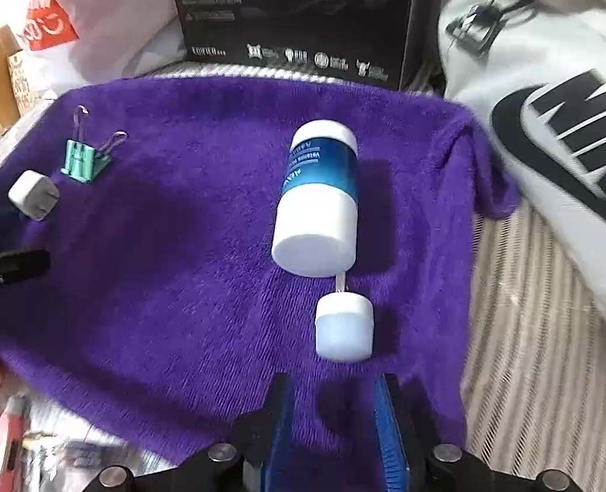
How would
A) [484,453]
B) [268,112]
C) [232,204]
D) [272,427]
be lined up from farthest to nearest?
[268,112], [232,204], [484,453], [272,427]

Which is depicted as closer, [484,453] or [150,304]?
[484,453]

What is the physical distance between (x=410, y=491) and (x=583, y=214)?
0.508 ft

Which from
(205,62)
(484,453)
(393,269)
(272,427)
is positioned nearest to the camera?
(272,427)

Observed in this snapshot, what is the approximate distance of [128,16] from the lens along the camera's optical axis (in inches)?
10.07

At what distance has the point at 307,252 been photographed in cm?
15.1

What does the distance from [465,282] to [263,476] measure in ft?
0.331

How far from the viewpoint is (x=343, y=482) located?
0.379 ft

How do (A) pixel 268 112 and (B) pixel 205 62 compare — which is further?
(B) pixel 205 62

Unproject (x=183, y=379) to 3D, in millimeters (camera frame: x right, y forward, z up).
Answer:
(-54, 145, -57)

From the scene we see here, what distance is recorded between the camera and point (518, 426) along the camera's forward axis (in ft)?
0.410

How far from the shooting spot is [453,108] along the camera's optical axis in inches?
7.21

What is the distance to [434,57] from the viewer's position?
0.266 m

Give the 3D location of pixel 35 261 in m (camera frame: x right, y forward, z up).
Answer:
(-0.164, 0.176, -0.003)

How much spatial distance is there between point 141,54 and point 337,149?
10.47 inches

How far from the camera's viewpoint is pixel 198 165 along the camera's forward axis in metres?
0.221

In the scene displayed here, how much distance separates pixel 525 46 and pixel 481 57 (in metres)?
0.033

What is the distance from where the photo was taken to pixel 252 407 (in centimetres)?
13.6

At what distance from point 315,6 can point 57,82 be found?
0.932ft

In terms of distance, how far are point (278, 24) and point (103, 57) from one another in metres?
0.174

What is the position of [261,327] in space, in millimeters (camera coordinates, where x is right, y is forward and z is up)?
(-19, 156, -36)

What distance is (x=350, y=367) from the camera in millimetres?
141

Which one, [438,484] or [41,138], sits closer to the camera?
[438,484]
